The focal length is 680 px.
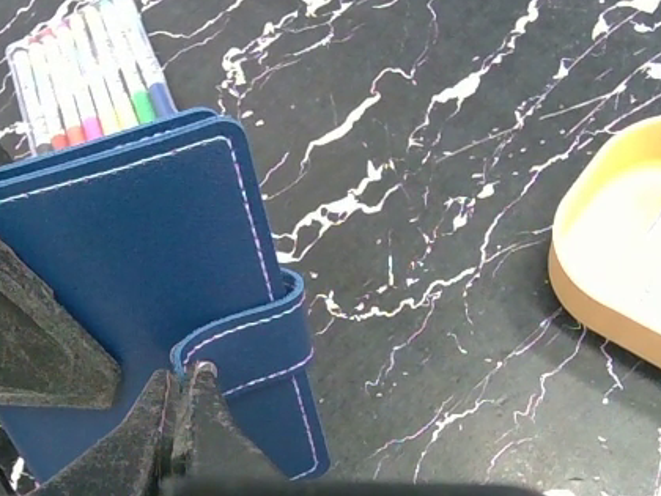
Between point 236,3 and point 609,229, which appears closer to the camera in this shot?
point 609,229

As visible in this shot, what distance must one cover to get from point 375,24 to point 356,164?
10.1 centimetres

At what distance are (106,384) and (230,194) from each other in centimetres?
5.2

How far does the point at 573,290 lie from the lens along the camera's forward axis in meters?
0.324

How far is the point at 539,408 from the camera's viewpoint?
33.3 centimetres

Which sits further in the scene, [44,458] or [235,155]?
[44,458]

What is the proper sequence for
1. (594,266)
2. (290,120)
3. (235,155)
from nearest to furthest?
(235,155)
(594,266)
(290,120)

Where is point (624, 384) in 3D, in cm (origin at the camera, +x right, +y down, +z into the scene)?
(13.2, 6.3, 33.2)

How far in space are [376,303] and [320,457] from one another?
19.1cm

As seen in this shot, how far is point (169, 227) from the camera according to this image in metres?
0.136

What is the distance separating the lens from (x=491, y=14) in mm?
436

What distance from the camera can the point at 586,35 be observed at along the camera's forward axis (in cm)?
41.7

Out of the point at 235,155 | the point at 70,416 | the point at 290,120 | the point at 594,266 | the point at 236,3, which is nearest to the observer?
the point at 235,155

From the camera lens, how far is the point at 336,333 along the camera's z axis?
1.200 ft

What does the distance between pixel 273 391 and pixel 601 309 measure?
20.0 cm

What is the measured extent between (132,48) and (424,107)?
20.3 centimetres

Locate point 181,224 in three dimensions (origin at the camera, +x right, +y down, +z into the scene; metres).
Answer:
(-0.030, -0.005, 0.136)

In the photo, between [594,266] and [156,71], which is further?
[156,71]

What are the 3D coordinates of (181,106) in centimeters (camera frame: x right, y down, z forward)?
(-10.0, -9.4, 45.2)

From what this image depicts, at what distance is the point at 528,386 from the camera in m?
0.338

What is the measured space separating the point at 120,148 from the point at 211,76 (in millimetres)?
345

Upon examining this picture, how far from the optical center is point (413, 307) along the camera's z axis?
1.197ft

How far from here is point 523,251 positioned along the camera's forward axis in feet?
1.209
